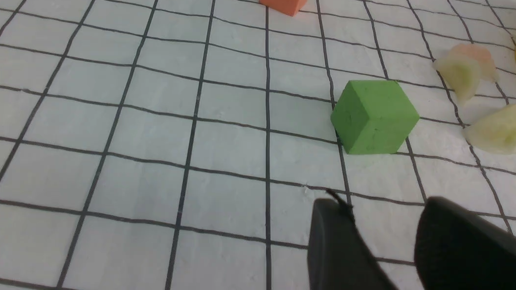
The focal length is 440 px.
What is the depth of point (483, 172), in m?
0.304
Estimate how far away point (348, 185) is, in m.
0.276
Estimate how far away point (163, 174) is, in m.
0.260
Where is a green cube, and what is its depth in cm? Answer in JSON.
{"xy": [374, 114], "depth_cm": 26.8}
